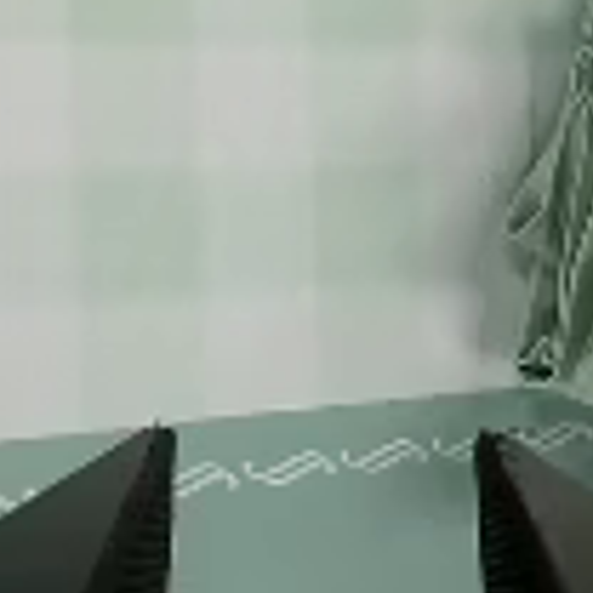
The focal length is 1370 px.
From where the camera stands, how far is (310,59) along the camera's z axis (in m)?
0.43

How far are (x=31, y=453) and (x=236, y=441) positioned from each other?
0.06 metres

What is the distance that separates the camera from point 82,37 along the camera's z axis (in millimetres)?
402

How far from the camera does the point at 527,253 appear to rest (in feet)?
1.53

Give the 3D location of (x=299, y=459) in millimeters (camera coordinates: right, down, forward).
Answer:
(1, 52, 439)

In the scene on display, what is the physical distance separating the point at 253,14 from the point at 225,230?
2.66 inches

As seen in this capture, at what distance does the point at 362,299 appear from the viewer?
44.4 centimetres

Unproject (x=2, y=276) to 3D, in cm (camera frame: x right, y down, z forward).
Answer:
(-8.4, -0.6, 39.8)

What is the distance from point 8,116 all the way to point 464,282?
0.525 ft

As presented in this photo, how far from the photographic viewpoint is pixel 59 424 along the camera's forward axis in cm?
40.7

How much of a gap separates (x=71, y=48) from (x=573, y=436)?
0.717ft

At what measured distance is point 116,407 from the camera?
16.29 inches

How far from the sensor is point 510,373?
1.537 feet

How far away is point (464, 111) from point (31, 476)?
183 mm

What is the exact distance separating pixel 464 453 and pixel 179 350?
0.355 feet

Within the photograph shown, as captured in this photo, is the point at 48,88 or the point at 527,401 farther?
the point at 527,401

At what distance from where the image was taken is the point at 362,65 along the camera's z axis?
0.44m

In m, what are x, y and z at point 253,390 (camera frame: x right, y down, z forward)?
(-0.013, 0.029, 0.431)

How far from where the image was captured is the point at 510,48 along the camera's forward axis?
460 millimetres
